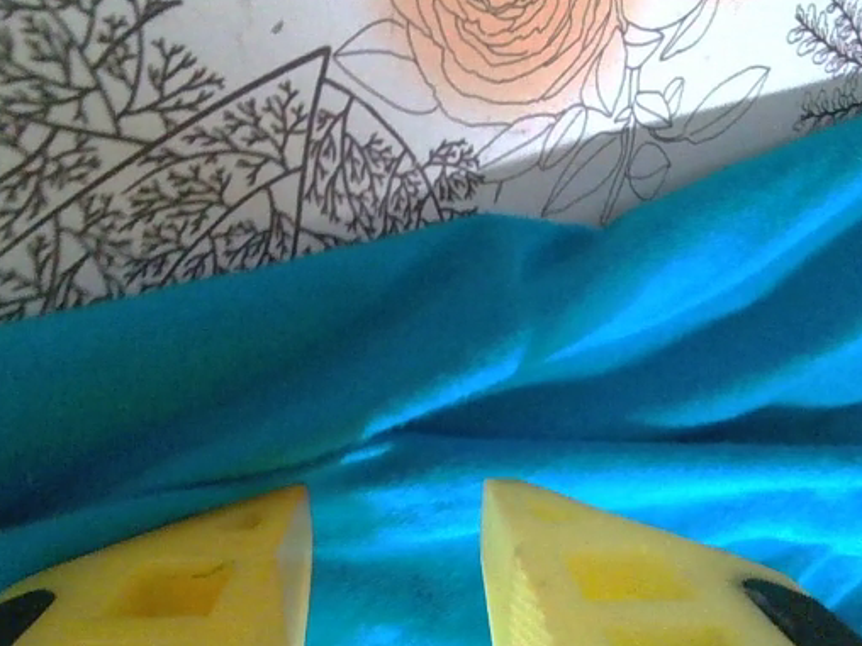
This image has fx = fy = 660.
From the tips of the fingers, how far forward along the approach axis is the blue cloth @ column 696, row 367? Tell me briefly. Something like 2.4 centimetres.
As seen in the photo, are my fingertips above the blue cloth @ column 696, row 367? Nope.
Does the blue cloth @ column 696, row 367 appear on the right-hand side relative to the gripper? yep
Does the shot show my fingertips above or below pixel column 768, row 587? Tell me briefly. The fingertips appear above pixel column 768, row 587 in the shot.
